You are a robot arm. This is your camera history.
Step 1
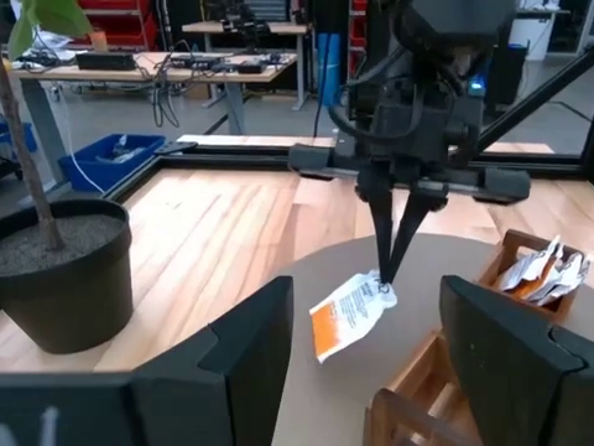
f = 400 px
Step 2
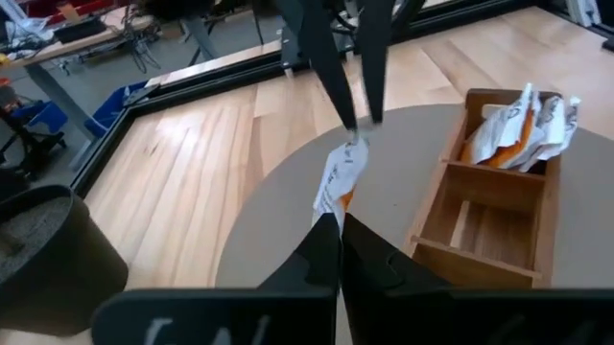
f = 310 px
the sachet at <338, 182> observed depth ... 4.4 inches
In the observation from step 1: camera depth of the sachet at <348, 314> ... 12.4 inches
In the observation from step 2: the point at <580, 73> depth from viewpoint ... 14.0 inches
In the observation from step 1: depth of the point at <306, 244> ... 19.3 inches
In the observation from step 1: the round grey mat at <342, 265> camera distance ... 17.5 inches
